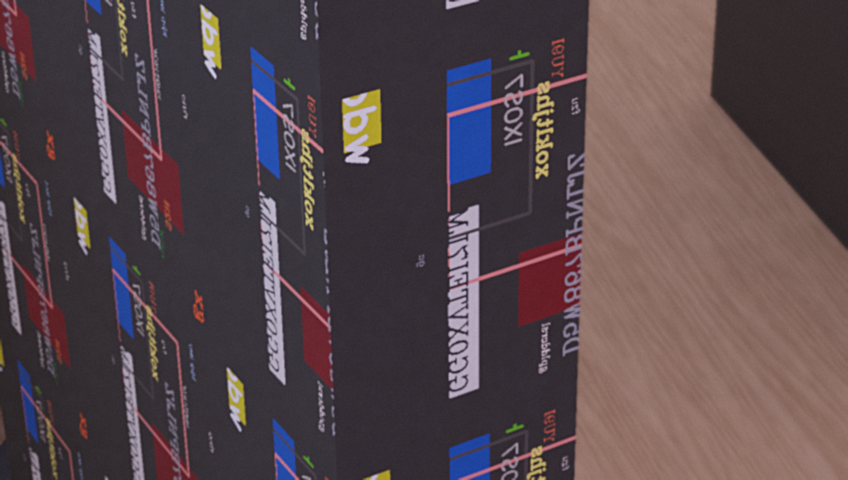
What depth does the camera see the spot at pixel 229,362 at? (Unit: millimeters) Format: JSON
=> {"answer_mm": 419}
Where along the depth axis is the spot at pixel 651,75, counting from the camera? (Unit: millimeters) Format: JSON
=> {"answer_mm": 2953}
Is the spot at pixel 69,228 nearer to the camera than the spot at pixel 275,459, or the other way round? Format: JSON
=> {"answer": "spot at pixel 275,459"}
The spot at pixel 229,362 is how far from the spot at pixel 275,459? (Unit: millimeters) Format: JSON
=> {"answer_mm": 22}
Does the spot at pixel 229,244 sit beyond the 800 mm mark from the camera? Format: JSON
=> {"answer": false}
Give the depth of the spot at pixel 569,120 relative to the camera. (Unit: millimeters) Format: JSON
=> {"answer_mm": 376}
